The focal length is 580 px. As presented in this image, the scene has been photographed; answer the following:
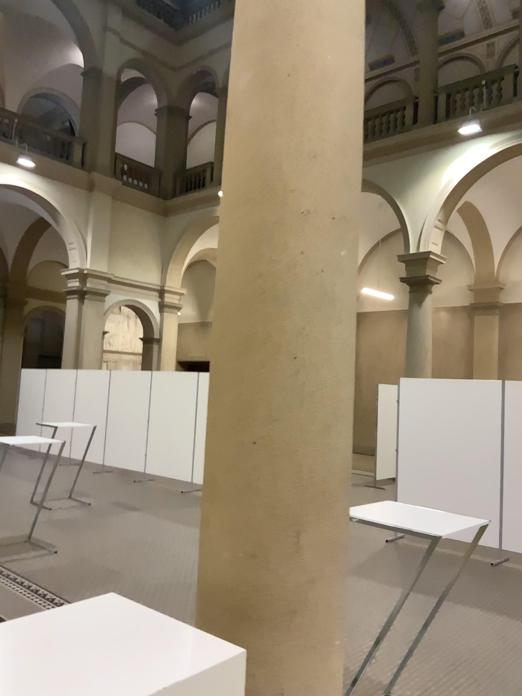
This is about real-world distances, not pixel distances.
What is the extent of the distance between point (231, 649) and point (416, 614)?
335 cm

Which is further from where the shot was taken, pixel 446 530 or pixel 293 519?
pixel 446 530

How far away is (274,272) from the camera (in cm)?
193

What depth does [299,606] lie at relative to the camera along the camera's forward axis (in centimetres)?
184

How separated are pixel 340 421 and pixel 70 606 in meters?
1.01

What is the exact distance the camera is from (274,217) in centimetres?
195

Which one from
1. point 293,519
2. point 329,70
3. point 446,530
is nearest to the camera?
point 293,519

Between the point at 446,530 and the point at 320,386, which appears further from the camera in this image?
the point at 446,530

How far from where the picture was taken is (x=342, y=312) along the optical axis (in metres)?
2.01

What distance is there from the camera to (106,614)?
1.70 m

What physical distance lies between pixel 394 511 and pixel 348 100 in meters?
1.94

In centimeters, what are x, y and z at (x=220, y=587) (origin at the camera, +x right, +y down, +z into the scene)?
(-13, 80, 189)

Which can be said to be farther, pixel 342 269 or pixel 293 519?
pixel 342 269

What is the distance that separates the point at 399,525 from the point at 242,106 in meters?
2.00

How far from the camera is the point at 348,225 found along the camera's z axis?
2.06 m

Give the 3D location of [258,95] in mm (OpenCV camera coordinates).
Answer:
(-6, -854, 2027)

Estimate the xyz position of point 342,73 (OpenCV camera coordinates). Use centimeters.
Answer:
(29, -94, 205)

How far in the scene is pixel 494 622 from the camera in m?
4.41

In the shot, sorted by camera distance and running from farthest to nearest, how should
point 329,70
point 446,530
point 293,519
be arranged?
point 446,530 > point 329,70 > point 293,519

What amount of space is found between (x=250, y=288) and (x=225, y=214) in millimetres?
315

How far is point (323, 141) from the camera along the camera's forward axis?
1988mm

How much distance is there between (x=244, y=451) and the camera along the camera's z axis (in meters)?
1.90

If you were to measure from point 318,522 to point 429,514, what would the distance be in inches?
49.4
